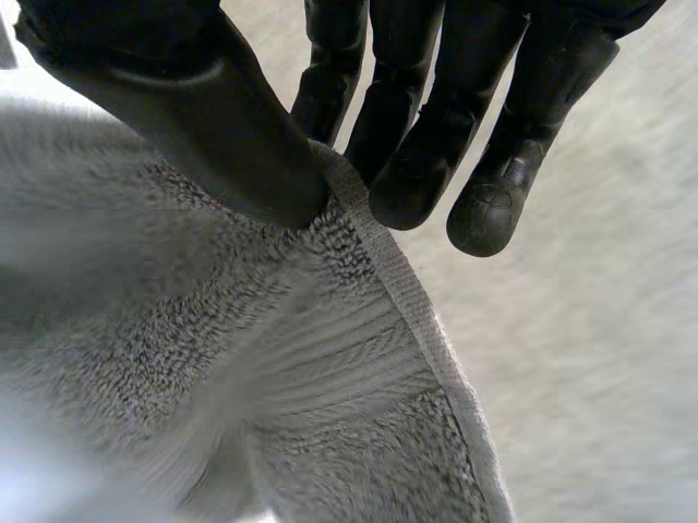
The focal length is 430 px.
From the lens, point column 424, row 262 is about 67.0 cm away.
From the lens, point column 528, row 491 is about 62.3 cm away.
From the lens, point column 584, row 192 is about 58.4 cm away.
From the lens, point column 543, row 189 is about 60.3 cm away.
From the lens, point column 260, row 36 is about 76.3 cm away.
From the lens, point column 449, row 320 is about 65.7 cm away.
